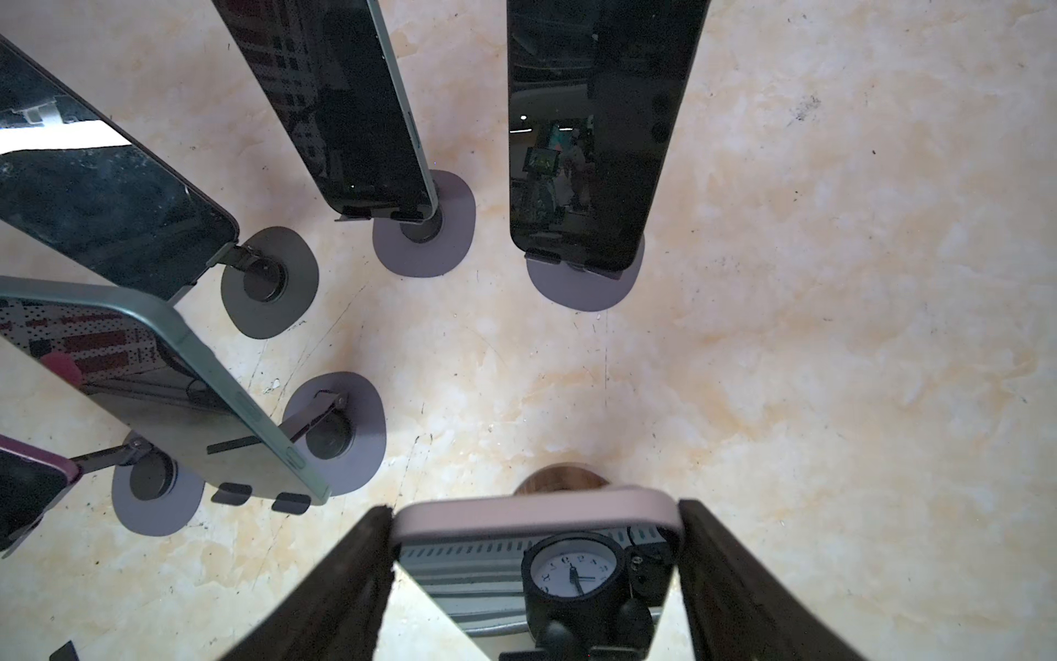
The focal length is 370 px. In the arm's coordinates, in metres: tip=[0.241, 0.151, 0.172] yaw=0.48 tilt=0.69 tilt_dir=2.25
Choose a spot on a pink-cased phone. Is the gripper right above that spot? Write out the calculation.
Pink-cased phone: pixel (475, 566)
Where the gripper would land: (531, 534)
Offset right in the image ≈ -0.014 m
Offset up in the image ≈ -0.006 m
Image right, in the arm's axes = (cos(yaw), sin(yaw)) = (cos(0.48), sin(0.48)) = (0.887, 0.462)
Image up, in the arm's axes = (-sin(yaw), cos(yaw)) = (-0.462, 0.887)
Move = offset right × image right + offset up × image up = -0.014 × (0.887, 0.462) + (-0.006) × (-0.462, 0.887) = (-0.010, -0.012) m
Target = tip + move = (0.241, 0.151) + (-0.010, -0.012) = (0.231, 0.139) m
Length of the move = √((-0.010)² + (-0.012)²) = 0.016 m
Lined up (within 0.02 m)? 0.016 < 0.02, so yes
